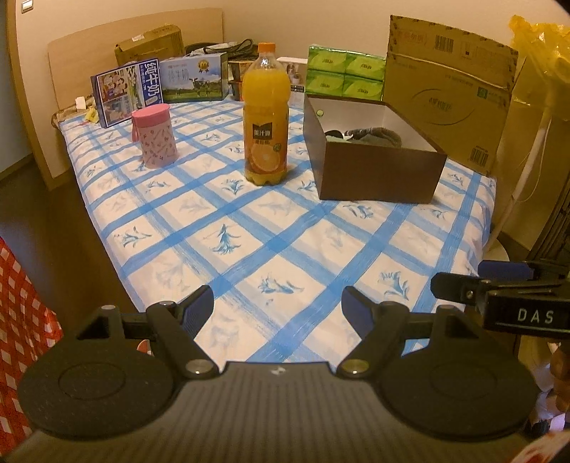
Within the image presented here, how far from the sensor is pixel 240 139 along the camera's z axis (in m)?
0.682

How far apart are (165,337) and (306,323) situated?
9.97 inches

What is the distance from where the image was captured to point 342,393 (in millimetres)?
48

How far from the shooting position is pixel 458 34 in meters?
0.444

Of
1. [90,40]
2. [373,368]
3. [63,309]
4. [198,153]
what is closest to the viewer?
[373,368]

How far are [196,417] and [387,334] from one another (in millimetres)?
58

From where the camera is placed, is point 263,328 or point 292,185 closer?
point 263,328

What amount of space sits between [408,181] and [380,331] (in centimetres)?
44.9

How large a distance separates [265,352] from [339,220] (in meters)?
0.258

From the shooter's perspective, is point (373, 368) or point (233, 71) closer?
point (373, 368)

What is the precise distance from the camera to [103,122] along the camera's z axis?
31.58 inches

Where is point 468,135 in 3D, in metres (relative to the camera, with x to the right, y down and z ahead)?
(0.546, -0.259, 0.587)

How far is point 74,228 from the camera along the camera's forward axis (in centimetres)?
121.9

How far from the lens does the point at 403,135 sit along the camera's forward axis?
59.3cm

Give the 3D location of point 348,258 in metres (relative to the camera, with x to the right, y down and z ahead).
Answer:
(0.103, 0.048, 0.381)

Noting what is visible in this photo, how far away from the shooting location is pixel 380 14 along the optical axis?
0.967 m

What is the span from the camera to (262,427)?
0.040 m

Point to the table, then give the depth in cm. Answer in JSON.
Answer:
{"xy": [249, 249], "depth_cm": 38.9}
